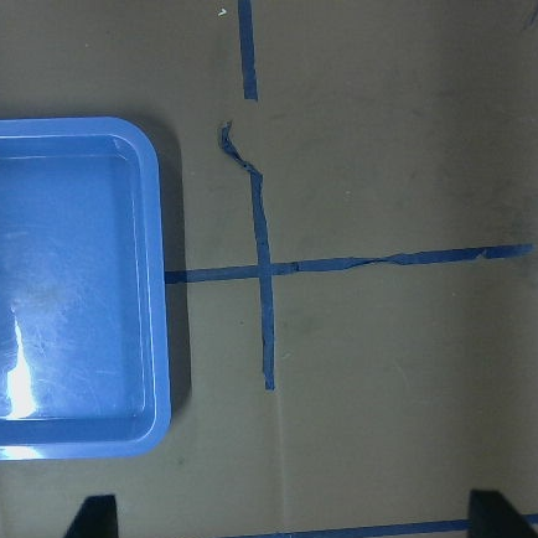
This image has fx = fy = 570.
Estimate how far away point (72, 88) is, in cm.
44.6
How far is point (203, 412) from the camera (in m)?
0.488
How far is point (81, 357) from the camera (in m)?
0.480
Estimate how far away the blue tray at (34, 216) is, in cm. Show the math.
True span ~ 26.2 cm
Opposite edges: (0, 121), (9, 457)
Span in pixels = sqrt((9 - 0)**2 + (457 - 121)**2) = 336 px
Depth = focal length * true span / span in pixels = 570 * 26.2 / 336 = 44.4 cm
